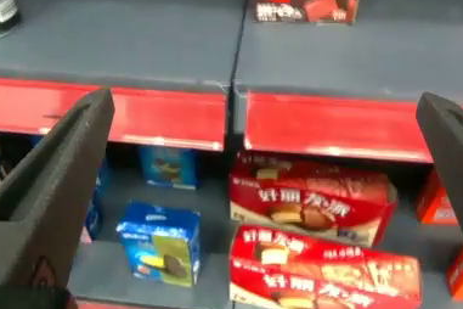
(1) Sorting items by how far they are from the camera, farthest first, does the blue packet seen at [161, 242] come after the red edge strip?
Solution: no
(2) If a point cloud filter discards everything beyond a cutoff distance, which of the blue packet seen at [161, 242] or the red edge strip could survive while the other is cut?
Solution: the red edge strip
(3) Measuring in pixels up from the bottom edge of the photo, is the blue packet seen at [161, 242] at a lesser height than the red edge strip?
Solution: yes
